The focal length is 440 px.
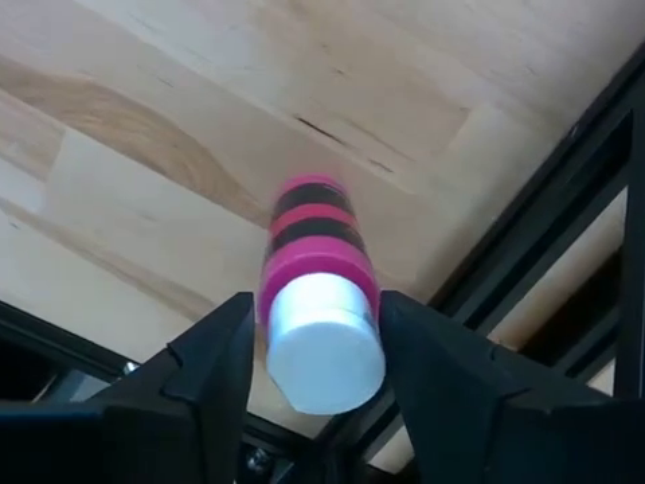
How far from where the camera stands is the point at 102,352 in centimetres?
21.4

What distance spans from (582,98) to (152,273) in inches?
7.48

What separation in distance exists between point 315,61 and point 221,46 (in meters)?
0.04

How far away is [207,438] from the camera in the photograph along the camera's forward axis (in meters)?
0.06

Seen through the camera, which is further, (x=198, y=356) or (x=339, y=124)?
(x=339, y=124)

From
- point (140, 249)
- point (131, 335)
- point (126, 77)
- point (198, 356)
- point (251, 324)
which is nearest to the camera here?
point (198, 356)

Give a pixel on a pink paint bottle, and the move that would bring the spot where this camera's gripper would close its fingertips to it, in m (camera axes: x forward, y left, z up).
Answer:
(315, 242), offset (0.002, 0.003, 0.018)

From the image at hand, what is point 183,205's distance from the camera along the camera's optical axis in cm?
18.3

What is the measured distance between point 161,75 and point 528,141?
144mm

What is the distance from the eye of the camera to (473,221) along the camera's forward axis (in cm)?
19.2

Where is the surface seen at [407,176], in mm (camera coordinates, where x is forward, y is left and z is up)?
(182, -34, 26)

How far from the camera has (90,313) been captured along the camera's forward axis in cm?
20.5

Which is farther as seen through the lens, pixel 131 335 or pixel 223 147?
pixel 131 335

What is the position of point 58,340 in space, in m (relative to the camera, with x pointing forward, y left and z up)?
(0.209, 0.133, -0.050)

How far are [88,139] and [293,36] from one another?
91 mm

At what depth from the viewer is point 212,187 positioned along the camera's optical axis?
7.08 inches

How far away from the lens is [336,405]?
0.325ft

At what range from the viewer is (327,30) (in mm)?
157
